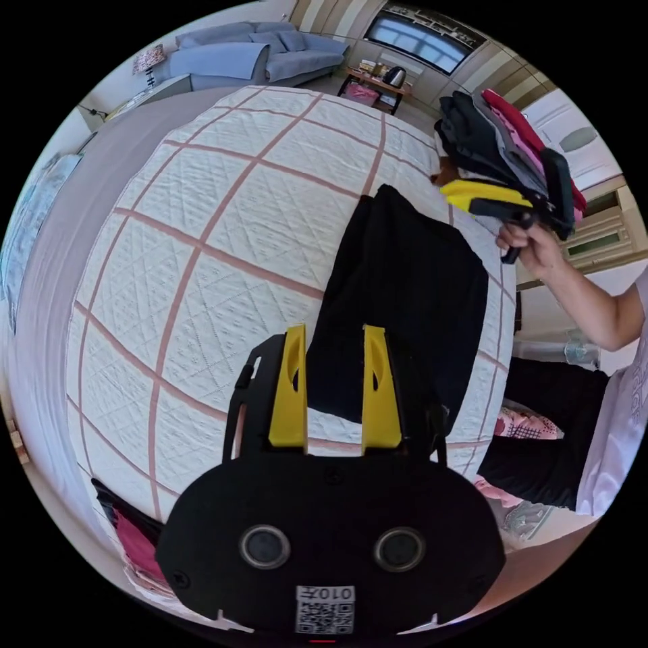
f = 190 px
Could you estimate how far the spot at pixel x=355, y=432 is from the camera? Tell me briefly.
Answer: 24.7 cm, roughly.
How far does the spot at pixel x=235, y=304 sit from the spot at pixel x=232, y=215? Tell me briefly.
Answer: Somewhere around 13.6 cm.
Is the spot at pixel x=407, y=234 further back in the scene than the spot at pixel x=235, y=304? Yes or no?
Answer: yes
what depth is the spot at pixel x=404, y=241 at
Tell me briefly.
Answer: Roughly 26.2 cm from the viewpoint.
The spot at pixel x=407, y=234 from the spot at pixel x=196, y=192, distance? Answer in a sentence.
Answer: It comes to 35.1 cm.
